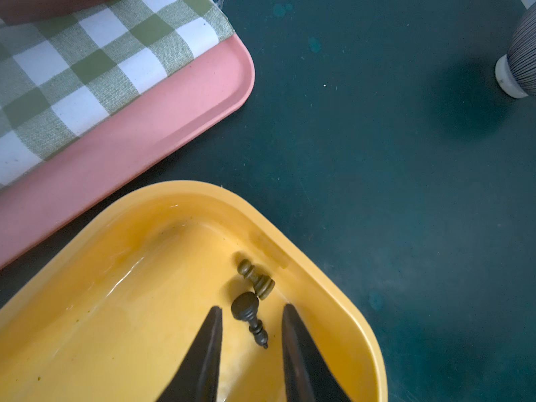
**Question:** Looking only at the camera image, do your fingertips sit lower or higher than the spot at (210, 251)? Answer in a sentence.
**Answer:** In the camera image, the fingertips appear lower than the spot at (210, 251).

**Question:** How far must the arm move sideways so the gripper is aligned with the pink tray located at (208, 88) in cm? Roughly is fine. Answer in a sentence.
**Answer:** The side-to-side move that centers the gripper on the pink tray is 3cm to the left.

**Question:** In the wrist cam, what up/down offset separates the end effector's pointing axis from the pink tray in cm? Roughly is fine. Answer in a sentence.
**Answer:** Looking through the wrist camera, the vertical separation between the gripper's forward line and the pink tray is 8cm up.

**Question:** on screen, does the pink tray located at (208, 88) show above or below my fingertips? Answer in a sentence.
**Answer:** The pink tray located at (208, 88) appears above the fingertips in the image.

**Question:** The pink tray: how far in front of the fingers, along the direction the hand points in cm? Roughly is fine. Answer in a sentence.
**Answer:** Along the tool axis, the pink tray sits beyond the tool tip by 13cm.

